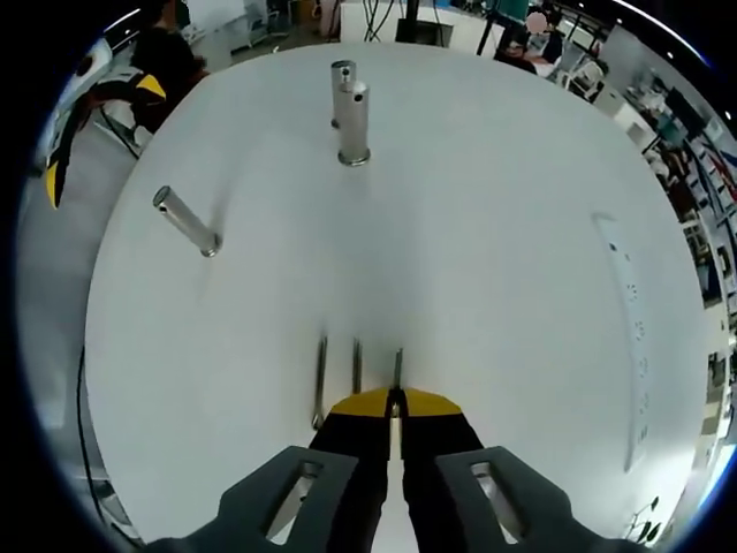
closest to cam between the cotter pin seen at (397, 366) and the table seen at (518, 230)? cotter pin
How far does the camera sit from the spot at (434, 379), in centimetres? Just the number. 12.7
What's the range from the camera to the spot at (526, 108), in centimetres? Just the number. 24.9
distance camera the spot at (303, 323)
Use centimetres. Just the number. 13.2
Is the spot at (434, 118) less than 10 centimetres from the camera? No
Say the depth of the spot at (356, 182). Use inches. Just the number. 6.6
